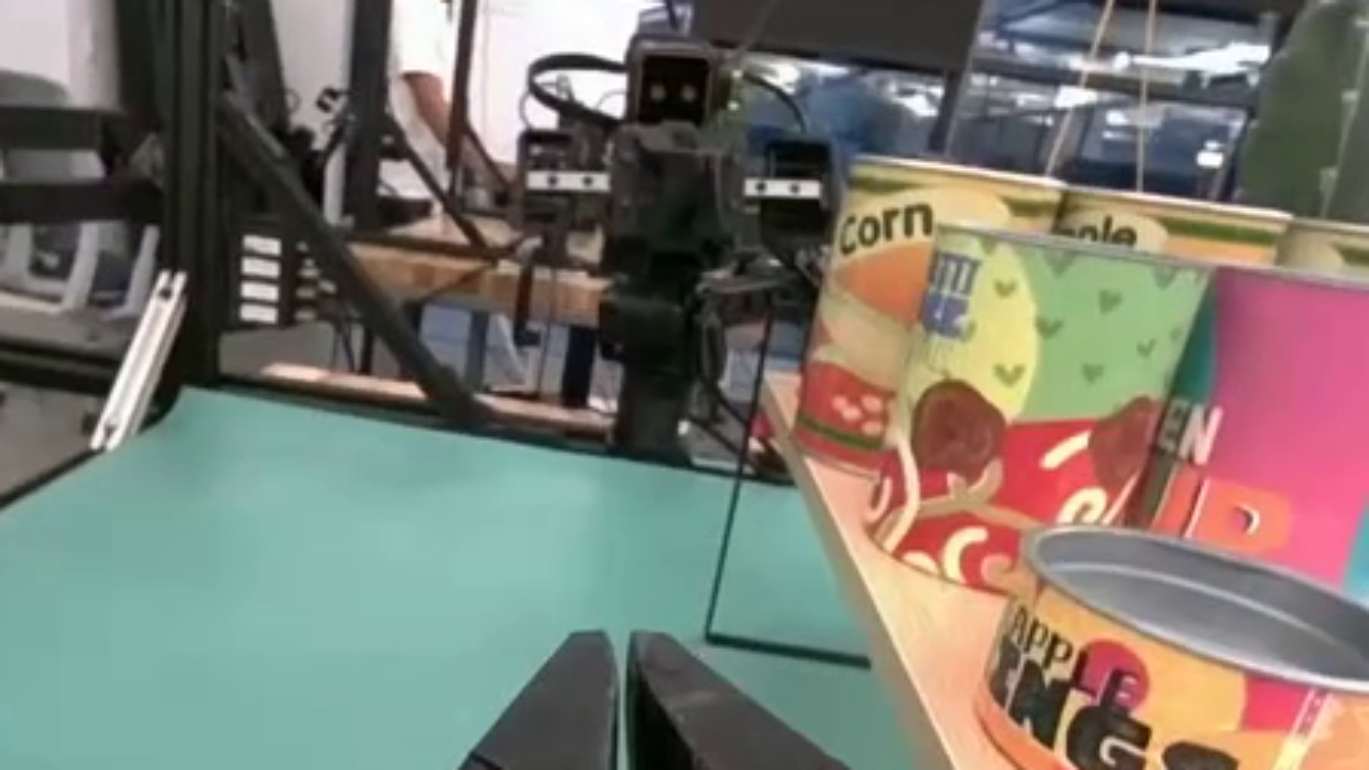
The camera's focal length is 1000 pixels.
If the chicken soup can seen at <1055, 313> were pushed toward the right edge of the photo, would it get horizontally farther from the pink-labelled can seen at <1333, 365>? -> no
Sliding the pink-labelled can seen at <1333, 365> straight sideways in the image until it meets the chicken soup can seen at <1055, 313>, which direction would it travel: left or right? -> left
